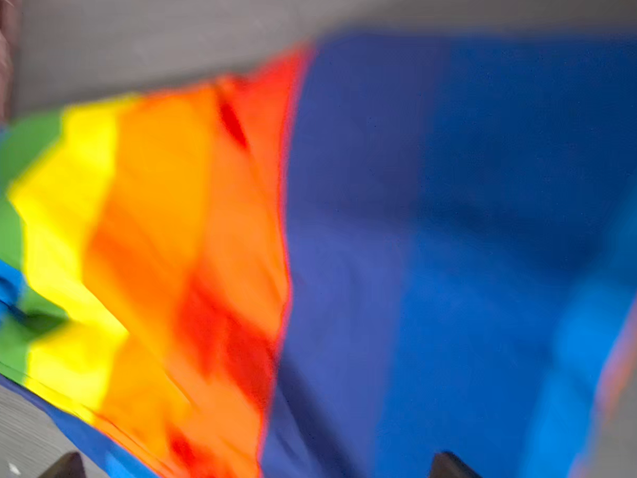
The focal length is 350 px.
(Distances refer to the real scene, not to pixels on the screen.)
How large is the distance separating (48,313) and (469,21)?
336 millimetres

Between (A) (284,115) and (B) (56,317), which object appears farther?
(B) (56,317)

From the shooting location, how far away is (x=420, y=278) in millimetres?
190

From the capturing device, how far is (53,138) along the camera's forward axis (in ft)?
0.77

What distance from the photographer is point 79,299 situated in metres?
0.23

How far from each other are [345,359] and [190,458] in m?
0.12

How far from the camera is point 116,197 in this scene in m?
0.23

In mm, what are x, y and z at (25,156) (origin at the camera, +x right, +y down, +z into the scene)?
(-217, -58, 237)

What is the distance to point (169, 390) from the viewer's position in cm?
22.1

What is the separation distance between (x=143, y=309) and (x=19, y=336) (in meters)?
0.14

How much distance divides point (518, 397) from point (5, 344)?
1.170 feet

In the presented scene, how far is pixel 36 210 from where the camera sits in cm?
22.5

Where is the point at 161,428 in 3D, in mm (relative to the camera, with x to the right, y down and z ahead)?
(-108, 123, 222)

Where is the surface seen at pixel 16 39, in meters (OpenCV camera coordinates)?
(-0.323, -0.199, 0.346)

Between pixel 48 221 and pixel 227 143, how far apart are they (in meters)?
0.14

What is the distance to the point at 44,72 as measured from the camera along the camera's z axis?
33.2 cm

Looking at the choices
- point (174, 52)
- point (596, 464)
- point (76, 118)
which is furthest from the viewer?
point (174, 52)

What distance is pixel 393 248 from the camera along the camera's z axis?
192mm

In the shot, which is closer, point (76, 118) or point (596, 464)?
point (596, 464)

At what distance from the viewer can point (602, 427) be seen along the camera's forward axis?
0.593 ft

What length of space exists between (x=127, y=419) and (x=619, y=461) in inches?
10.86

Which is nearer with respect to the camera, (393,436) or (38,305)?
(393,436)

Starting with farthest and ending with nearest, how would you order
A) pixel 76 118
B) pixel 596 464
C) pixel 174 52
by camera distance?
1. pixel 174 52
2. pixel 76 118
3. pixel 596 464
